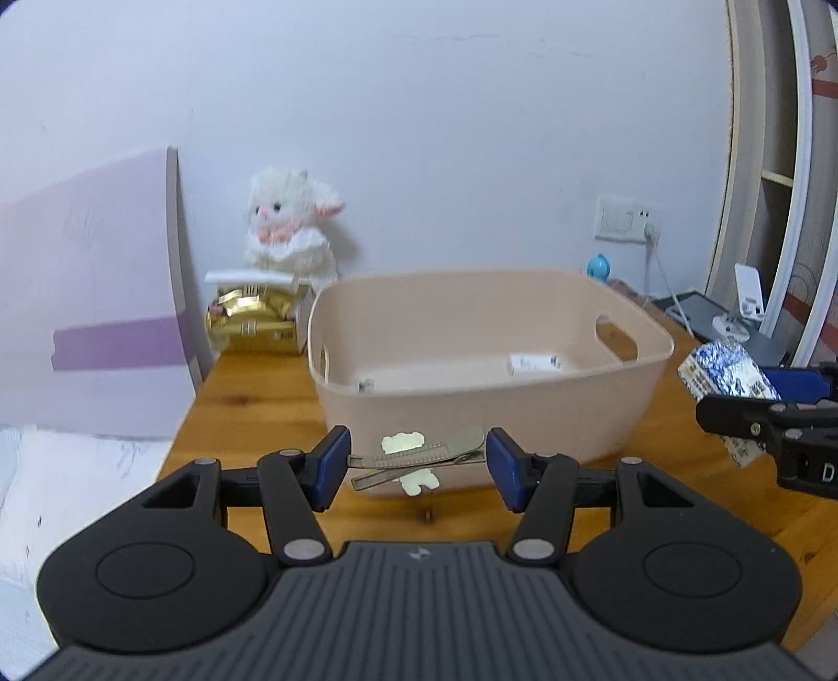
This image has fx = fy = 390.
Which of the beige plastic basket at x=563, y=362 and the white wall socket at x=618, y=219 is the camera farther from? The white wall socket is more distant.
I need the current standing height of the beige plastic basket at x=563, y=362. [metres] It's 0.116 meters tall.
